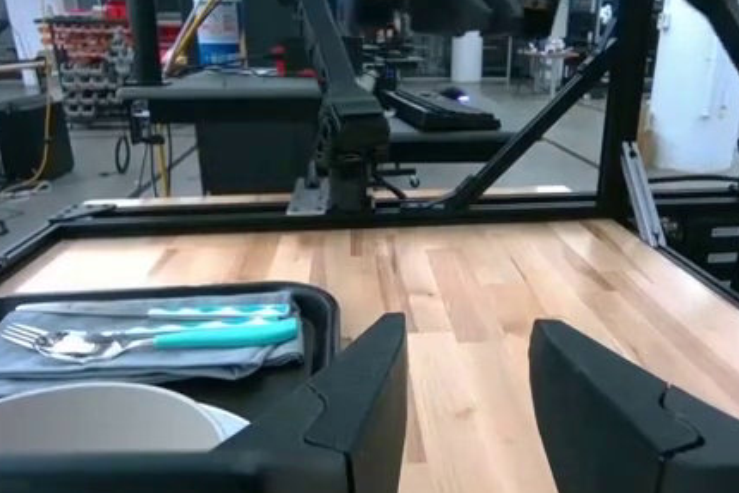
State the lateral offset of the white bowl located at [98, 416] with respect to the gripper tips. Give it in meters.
It comes to 0.173 meters left.
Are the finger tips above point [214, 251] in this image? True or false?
False.
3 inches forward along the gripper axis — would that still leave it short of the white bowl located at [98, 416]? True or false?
true
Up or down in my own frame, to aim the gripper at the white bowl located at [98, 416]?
You'd move down.
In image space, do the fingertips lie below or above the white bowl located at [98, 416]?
In the photo, the fingertips are above the white bowl located at [98, 416].
